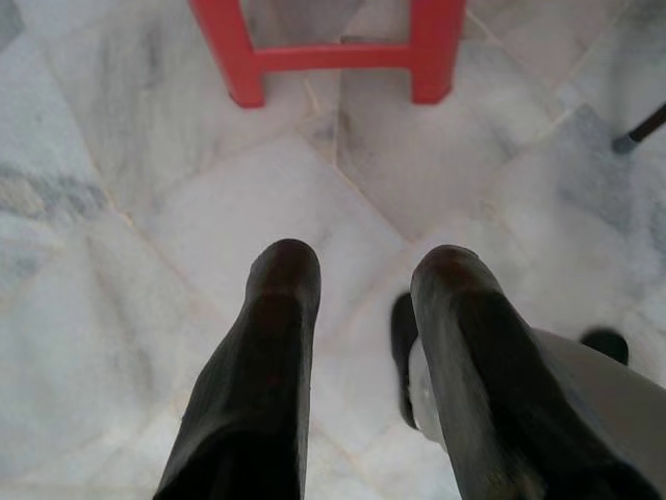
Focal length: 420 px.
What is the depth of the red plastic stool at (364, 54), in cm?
52.8
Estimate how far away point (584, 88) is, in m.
0.626
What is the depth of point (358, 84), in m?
0.648
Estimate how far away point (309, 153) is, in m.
0.648
